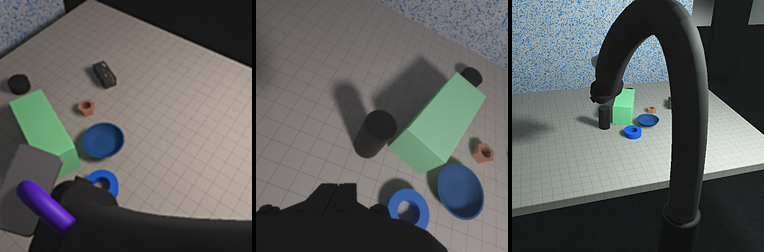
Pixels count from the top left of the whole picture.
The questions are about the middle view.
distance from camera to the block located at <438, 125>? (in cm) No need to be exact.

26

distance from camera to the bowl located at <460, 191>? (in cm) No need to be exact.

31

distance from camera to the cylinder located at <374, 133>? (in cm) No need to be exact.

22

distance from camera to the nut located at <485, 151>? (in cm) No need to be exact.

35

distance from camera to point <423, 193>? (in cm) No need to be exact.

29

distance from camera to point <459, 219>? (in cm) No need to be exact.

29

